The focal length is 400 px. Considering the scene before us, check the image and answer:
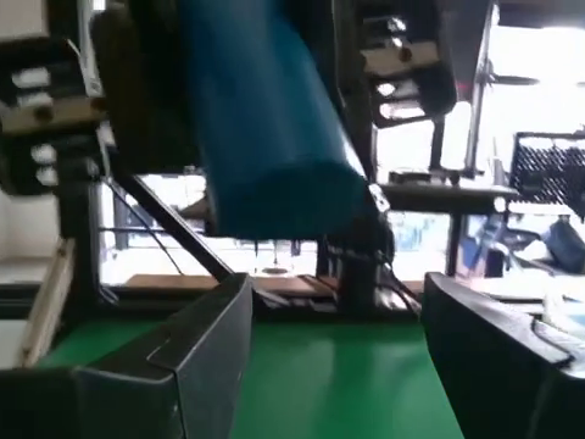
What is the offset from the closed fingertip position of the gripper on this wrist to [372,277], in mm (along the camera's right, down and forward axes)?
(92, 58, 411)

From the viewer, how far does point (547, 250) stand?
135.73 inches

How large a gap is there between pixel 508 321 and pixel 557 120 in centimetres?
398.5

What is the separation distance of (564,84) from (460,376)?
13.453 feet

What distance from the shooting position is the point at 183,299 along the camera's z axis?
54.6cm

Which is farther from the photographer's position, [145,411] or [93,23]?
[93,23]

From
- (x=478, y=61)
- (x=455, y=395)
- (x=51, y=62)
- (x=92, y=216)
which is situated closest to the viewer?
(x=455, y=395)

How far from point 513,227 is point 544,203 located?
136.7 centimetres

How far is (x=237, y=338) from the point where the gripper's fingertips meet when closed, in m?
0.034

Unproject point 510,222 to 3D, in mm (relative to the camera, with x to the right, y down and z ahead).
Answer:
(1884, 27, 3354)

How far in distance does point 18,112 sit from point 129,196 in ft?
1.255

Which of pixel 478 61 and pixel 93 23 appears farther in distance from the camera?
pixel 478 61

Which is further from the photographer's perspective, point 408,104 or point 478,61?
point 478,61

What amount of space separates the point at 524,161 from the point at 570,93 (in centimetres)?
172.9

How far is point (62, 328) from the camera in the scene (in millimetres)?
481

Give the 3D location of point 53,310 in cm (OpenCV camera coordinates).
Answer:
(-26.5, 10.0, 44.2)

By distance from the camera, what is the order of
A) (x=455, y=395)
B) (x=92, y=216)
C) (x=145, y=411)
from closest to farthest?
(x=145, y=411) → (x=455, y=395) → (x=92, y=216)

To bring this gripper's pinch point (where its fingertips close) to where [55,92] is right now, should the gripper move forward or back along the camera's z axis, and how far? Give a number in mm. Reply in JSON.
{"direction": "forward", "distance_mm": 46}

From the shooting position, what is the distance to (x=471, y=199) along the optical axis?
2.924 ft

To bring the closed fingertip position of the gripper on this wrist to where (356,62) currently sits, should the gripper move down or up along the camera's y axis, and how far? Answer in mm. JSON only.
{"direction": "up", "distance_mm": 76}

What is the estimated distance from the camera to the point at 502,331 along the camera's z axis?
68mm

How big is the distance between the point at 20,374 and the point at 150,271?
0.683m

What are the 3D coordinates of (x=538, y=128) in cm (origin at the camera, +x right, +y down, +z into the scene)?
(130.3, -48.2, 204.6)

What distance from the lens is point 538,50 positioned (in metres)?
3.311

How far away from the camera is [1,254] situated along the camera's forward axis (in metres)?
3.133

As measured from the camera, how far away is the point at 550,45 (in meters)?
3.290

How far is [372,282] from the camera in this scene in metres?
0.522
